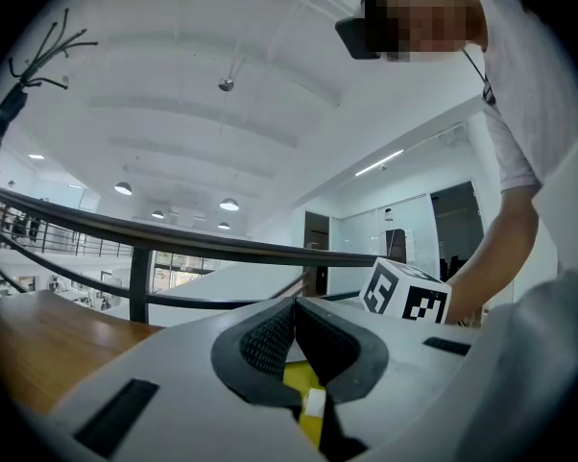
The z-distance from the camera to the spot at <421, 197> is 2.86 meters.
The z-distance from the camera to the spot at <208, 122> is 3.10 meters.
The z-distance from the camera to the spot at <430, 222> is 2.64 meters.
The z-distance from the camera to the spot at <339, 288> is 4.68 meters.
